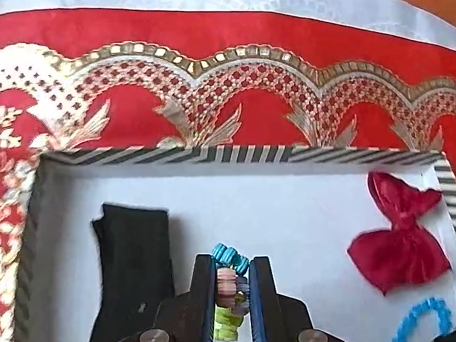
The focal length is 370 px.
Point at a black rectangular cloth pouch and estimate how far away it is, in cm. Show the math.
Position in the image: (132, 263)
Endpoints: (101, 282), (174, 285)
Span in pixels = √((174 - 101)² + (285 - 282)²) = 73 px
Physical span ≈ 4.5 cm
Distance from the camera = focal length × physical span / span in pixels = 370 × 4.5 / 73 = 22.8 cm
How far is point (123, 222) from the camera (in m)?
0.233
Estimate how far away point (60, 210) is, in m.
0.253
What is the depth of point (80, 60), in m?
0.293
